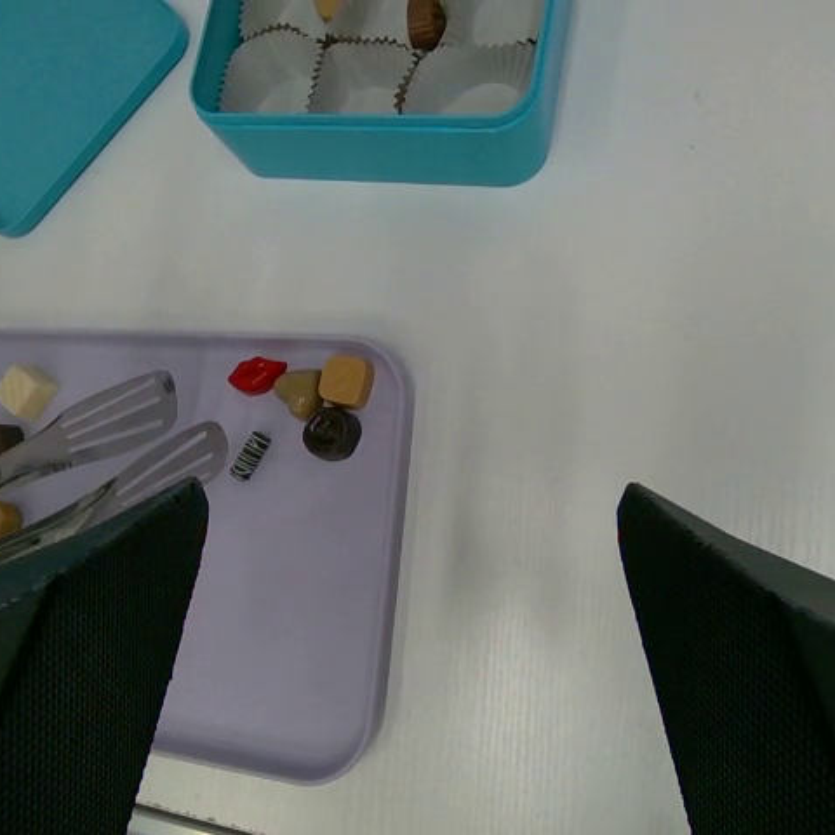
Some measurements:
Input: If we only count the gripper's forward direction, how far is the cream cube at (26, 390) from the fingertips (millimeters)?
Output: 181 millimeters forward.
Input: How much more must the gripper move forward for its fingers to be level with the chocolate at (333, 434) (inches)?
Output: 5.1 inches forward.
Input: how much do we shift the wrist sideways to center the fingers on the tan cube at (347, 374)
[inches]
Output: That's 1.4 inches to the left.
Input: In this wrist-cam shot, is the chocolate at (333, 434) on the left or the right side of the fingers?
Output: Left, that's it.
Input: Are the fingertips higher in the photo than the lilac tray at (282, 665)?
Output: Yes.
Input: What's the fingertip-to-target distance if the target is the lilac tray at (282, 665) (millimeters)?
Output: 231 millimeters away.
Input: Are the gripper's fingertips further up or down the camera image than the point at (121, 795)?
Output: In the camera image, the gripper's fingertips appear further up.
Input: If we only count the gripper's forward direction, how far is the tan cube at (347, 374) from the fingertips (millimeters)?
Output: About 158 millimeters along the axis.
